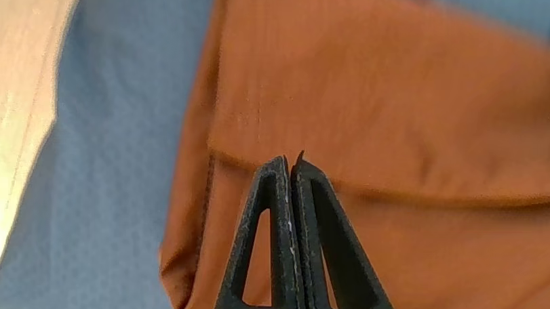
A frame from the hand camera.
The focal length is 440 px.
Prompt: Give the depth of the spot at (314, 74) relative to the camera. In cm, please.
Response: 22.5 cm.

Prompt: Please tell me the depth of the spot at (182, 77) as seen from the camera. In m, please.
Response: 0.273 m.

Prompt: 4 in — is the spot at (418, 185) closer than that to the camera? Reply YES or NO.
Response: NO.

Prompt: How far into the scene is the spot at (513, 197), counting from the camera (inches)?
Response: 8.5 in.

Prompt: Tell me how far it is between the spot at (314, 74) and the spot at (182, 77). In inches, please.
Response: 3.6 in.

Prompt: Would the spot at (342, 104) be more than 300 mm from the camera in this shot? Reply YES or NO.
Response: NO.

